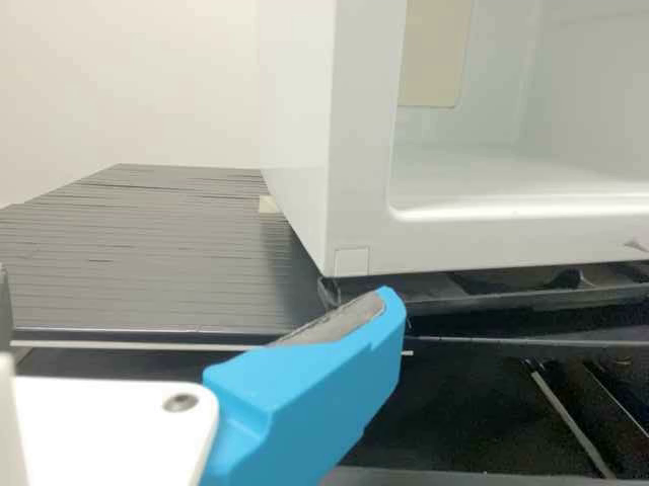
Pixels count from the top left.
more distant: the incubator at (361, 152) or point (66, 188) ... point (66, 188)
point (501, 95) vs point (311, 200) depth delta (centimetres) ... 25.8
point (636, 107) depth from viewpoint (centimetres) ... 39.3
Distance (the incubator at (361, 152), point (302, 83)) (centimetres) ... 7.0
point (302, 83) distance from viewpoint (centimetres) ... 27.3
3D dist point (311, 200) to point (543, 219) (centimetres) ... 13.3
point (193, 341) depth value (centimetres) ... 27.2
